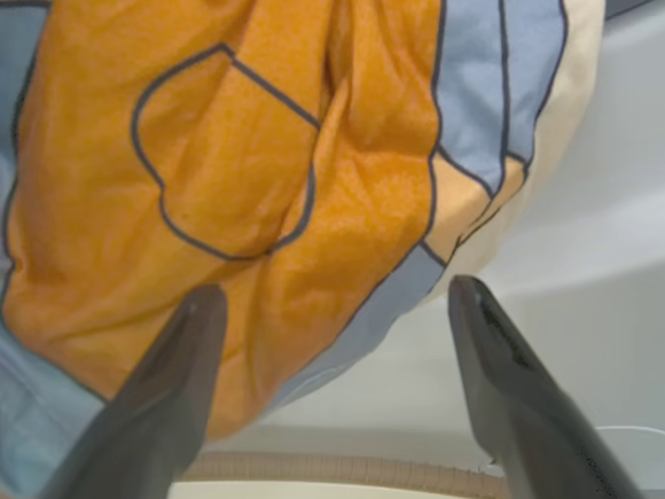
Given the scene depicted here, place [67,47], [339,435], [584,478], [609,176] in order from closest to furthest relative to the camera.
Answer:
1. [584,478]
2. [67,47]
3. [609,176]
4. [339,435]

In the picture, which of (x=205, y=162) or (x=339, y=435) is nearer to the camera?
(x=205, y=162)

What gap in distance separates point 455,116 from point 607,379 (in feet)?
0.626

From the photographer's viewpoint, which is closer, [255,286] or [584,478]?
[584,478]

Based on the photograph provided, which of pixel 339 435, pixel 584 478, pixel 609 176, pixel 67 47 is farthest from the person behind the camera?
pixel 339 435

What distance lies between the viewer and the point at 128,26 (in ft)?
0.307

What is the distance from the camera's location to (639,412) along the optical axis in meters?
0.285

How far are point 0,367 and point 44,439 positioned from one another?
0.66 inches

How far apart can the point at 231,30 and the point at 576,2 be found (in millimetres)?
71

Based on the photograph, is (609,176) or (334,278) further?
(609,176)

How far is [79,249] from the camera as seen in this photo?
11.1cm

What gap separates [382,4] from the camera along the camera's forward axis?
0.100 meters

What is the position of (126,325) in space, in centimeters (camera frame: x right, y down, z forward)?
(-4.1, 1.5, 11.5)

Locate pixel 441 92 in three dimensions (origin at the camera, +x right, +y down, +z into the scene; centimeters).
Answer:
(2.1, -3.1, 10.7)

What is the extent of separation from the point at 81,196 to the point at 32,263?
2.0 centimetres

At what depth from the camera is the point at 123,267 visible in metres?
0.110

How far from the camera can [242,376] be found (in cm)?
11.5

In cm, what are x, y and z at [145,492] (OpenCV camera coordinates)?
(-2.3, 3.0, 7.2)

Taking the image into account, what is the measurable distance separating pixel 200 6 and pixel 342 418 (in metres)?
0.217

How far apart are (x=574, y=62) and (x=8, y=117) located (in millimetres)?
112

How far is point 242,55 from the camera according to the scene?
0.313 ft

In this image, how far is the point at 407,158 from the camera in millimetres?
109

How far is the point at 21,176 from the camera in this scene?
0.108 meters
